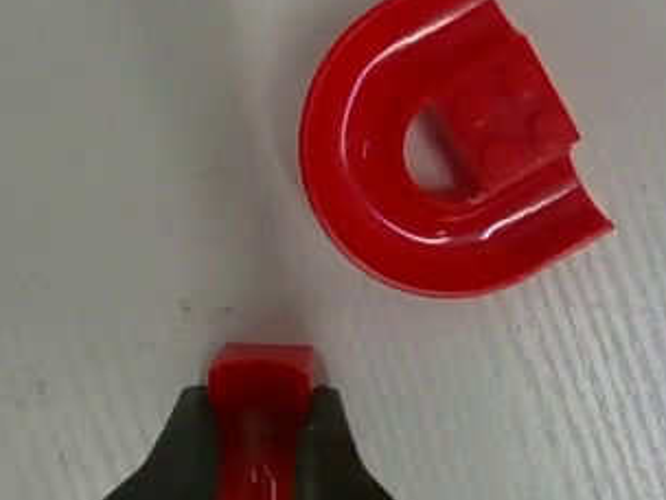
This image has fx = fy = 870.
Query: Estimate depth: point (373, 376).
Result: 149mm.
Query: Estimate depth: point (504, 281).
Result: 139mm.
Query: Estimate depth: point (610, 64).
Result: 143mm.
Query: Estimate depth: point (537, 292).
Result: 147mm.
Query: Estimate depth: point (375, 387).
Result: 149mm.
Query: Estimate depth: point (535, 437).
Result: 149mm.
